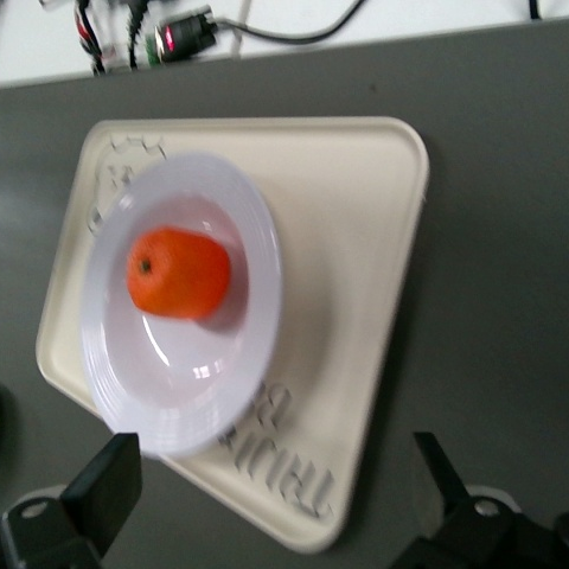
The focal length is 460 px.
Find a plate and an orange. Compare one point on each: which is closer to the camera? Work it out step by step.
Plate: pixel (172, 382), depth ≈ 36.9 cm
Orange: pixel (178, 267), depth ≈ 30.8 cm
Depths: 30.8 < 36.9
Closer to the camera: orange
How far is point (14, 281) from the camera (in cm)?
55.5
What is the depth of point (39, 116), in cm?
58.0
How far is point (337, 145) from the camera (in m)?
0.31
